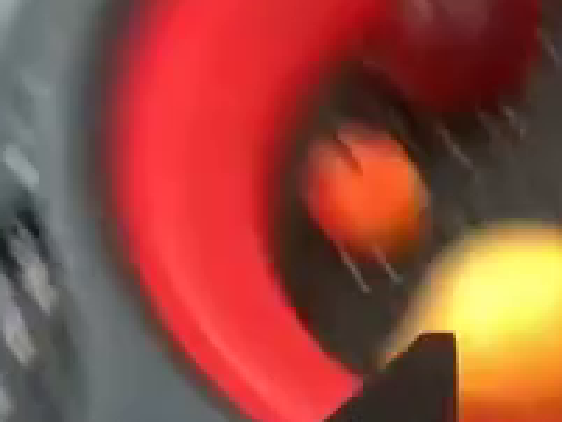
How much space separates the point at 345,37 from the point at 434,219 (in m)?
0.057

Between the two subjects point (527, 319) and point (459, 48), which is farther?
point (459, 48)

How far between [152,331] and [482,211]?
104 mm

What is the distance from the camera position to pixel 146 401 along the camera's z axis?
0.172 meters

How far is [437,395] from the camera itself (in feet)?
0.284

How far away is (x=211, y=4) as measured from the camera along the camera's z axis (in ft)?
0.769

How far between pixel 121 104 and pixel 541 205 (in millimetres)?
112

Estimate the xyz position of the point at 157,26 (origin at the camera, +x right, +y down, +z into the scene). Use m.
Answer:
(-0.028, -0.044, 0.226)

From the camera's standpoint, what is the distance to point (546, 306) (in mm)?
194

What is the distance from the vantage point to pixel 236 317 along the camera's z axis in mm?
205

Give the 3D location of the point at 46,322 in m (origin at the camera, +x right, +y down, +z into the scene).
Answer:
(-0.065, 0.032, 0.276)

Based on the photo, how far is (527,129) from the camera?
250mm

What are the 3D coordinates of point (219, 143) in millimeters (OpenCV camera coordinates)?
(-14, -17, 235)

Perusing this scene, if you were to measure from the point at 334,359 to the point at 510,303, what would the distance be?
1.87 inches

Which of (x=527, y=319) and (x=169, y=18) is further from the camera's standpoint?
(x=169, y=18)

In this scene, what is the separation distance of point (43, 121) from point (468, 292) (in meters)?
0.098

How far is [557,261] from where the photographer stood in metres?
0.201

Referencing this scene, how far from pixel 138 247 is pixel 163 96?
43 millimetres

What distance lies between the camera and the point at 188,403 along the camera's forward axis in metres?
0.169

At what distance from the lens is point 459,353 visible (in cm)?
19.8
